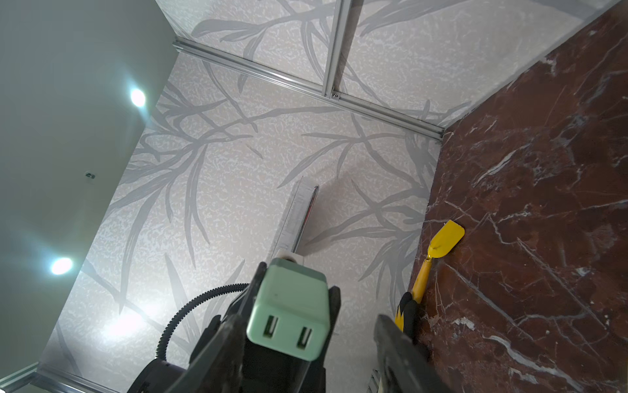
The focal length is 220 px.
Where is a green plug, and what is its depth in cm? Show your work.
Position in the image: (288, 322)
Opposite edges: (256, 296), (329, 322)
Apparent size = √((329 - 256)² + (322 - 296)²) = 77 px
Actual size ≈ 4.0 cm
Depth = focal length × actual size / apparent size = 220 × 4.0 / 77 = 11.4 cm
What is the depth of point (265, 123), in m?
0.762
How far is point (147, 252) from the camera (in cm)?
69.5
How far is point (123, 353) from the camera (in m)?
0.654
